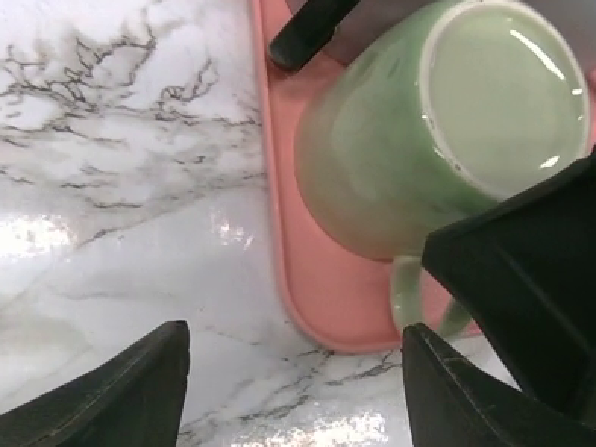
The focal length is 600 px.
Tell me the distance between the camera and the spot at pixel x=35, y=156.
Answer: approx. 228 mm
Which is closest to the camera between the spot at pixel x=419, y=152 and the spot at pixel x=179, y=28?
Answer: the spot at pixel x=419, y=152
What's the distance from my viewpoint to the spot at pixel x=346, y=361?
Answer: approx. 258 mm
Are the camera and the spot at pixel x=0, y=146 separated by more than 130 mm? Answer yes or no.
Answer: yes
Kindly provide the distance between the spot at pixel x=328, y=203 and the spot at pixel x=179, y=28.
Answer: approx. 97 mm
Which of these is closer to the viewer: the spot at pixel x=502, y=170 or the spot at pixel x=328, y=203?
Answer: the spot at pixel x=502, y=170
